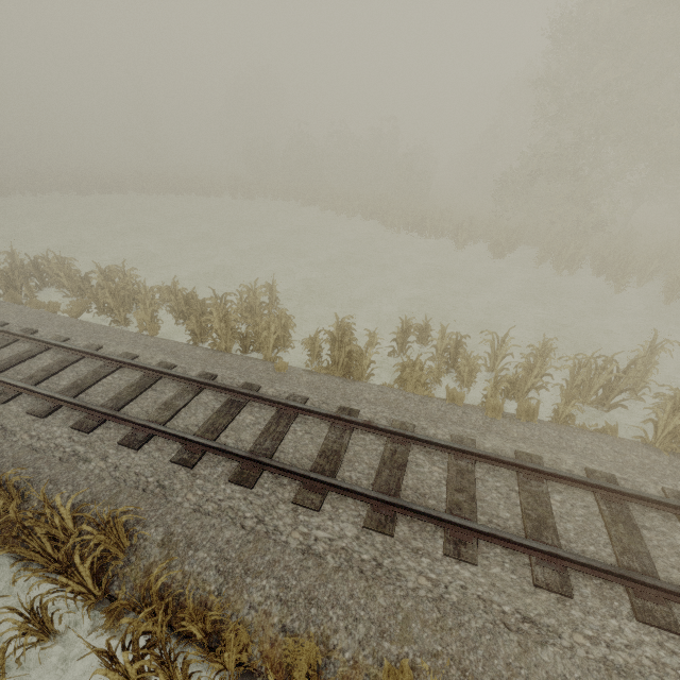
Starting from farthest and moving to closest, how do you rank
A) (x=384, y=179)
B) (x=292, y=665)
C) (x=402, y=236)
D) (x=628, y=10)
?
(x=384, y=179), (x=402, y=236), (x=628, y=10), (x=292, y=665)

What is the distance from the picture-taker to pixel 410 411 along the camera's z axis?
7.85 m

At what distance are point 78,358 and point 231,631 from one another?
301 inches

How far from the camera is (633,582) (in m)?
4.71

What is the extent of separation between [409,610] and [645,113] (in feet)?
84.7

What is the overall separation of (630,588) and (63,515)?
817cm

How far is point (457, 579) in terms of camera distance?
4766 mm

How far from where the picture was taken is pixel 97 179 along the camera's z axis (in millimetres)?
34094

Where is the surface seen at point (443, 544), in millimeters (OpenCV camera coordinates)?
(1562, 3083, 5125)

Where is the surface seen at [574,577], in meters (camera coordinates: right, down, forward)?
(3.32, 3.37, 4.82)

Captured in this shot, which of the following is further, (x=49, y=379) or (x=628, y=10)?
(x=628, y=10)

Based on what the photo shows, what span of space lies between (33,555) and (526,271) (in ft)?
70.6

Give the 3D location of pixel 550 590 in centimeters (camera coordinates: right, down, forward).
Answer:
(288, 342, 464)

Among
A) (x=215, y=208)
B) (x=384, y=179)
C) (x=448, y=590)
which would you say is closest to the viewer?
(x=448, y=590)

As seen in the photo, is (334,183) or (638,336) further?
(334,183)

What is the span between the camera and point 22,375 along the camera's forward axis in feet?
27.1

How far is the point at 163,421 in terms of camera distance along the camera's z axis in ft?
23.1

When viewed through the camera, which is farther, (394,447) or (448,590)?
(394,447)

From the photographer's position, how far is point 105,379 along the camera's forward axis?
8.22 metres

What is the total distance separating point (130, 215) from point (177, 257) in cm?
1376

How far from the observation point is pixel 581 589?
4703mm

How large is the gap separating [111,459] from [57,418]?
1916mm

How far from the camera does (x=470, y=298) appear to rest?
1583 centimetres
